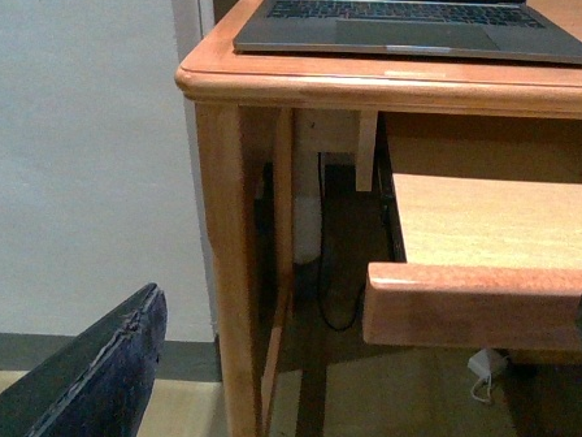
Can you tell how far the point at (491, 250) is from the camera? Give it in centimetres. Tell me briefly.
Depth: 32.8 cm.

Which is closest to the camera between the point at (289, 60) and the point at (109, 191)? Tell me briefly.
The point at (289, 60) is nearer.

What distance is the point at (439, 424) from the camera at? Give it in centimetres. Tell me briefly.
That's 93.7 cm.

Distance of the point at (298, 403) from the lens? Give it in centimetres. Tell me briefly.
It's roughly 97.8 cm from the lens.

